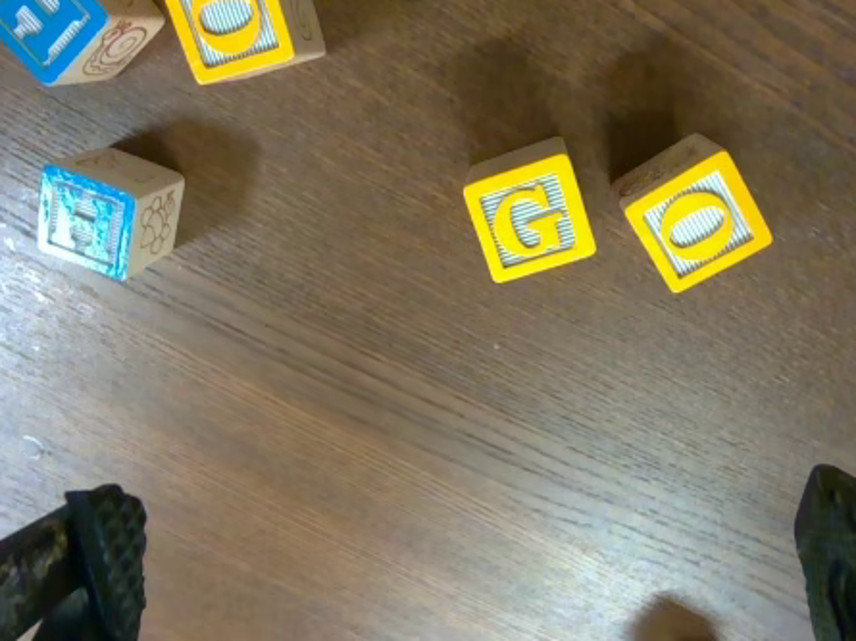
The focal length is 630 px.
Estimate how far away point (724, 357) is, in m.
0.22
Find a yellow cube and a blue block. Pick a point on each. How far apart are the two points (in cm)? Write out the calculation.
Yellow cube: pixel (687, 201), depth ≈ 16.7 cm
Blue block: pixel (33, 2), depth ≈ 16.7 cm
Difference in the image plane ≈ 18.4 cm
Depth difference = 16.7 - 16.7 = 0.0 cm
Total distance = √(difference in the image plane² + depth difference²) = √(18.4² + 0.0²) = 18.4 cm
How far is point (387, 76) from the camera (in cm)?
19.3
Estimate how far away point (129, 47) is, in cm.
18.9
